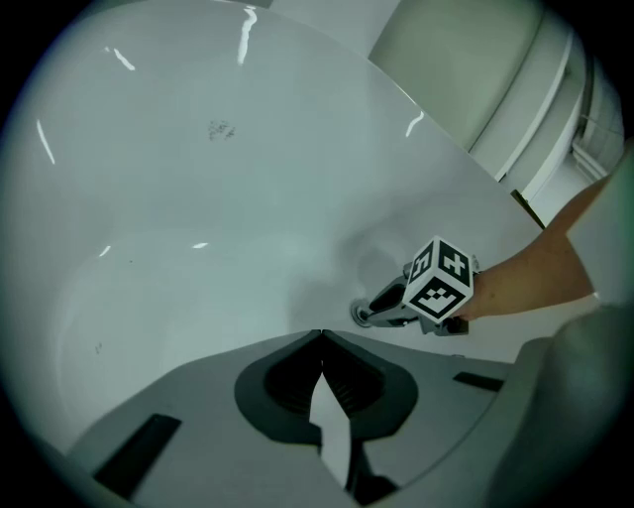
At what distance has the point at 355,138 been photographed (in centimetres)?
25.8

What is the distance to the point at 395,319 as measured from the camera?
229mm

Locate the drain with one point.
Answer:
[362,316]

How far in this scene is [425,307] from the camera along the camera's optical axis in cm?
16.0

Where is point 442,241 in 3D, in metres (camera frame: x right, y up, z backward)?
(0.169, 0.020, -0.168)

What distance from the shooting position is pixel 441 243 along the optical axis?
165 mm

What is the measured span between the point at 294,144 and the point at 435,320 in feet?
1.178

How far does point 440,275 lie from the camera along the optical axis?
13.7cm

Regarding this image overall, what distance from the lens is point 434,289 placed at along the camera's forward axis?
145 mm

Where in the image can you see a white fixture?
(528, 106)

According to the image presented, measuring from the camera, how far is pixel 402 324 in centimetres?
22.5

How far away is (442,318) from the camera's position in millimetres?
150

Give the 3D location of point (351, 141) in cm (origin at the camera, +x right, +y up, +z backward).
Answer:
(6.8, 23.5, -25.6)
